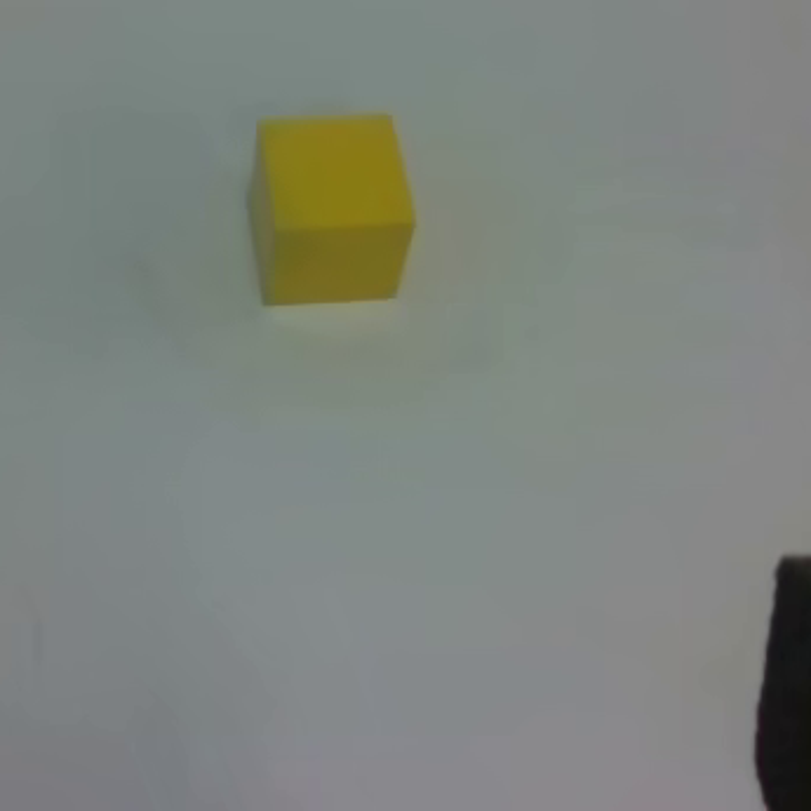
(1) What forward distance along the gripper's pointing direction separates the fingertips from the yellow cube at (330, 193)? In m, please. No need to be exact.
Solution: 0.27m or so.
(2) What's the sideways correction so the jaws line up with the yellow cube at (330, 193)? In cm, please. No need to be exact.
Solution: 1cm to the right or so.
